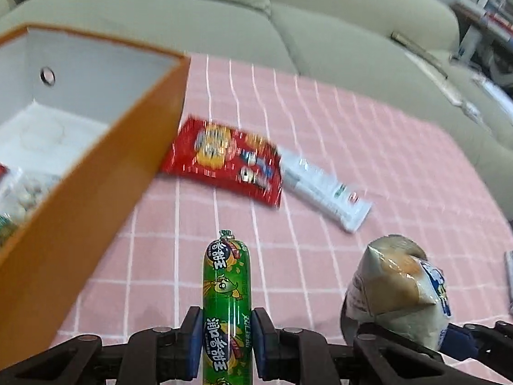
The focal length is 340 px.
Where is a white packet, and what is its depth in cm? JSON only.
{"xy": [306, 180], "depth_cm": 37.2}
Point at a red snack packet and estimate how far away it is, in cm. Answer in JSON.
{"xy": [220, 155], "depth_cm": 34.0}
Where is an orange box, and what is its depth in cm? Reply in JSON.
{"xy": [113, 97], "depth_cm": 33.0}
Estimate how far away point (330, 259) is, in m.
0.324
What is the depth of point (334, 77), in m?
0.620
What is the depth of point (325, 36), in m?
0.785
